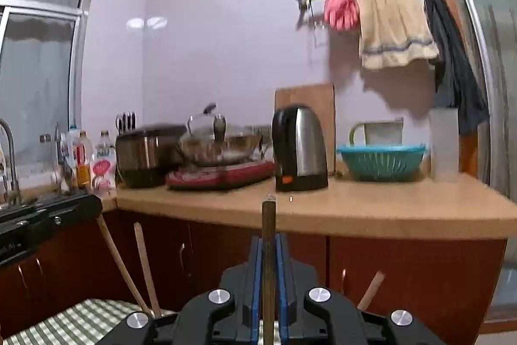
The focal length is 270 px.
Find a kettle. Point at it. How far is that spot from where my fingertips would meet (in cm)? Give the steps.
Where the fingertips would meet: pixel (269, 251), depth ≈ 12.9 cm
Kettle: pixel (295, 131), depth ≈ 65.4 cm
Ahead = object depth − fingertip depth = 65.4 − 12.9 = 52.5 cm
Right of the fingertips ≈ 6.9 cm
Down from the fingertips ≈ -15.3 cm
Straight-line distance = √(ahead² + right² + down²) = √(52.5² + 6.9² + (-15.3)²) = 55.1 cm
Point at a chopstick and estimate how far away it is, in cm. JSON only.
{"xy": [154, 305], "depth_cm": 23.5}
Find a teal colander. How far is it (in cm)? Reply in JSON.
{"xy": [367, 162], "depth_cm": 71.2}
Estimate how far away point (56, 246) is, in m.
0.596
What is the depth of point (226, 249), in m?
0.613
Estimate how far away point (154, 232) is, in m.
0.736
